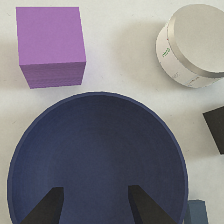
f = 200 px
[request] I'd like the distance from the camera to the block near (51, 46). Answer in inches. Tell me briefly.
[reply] Somewhere near 6.0 in.
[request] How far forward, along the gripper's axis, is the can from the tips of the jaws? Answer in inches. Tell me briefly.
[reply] 3.7 in in the pointing direction.
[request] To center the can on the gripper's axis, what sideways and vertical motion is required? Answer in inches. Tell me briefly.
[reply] About 4.0 in right and 3.8 in up.
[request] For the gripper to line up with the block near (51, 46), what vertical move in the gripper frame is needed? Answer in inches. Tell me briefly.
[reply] Shift 3.5 in up to line up.
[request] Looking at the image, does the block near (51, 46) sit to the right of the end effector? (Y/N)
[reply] N
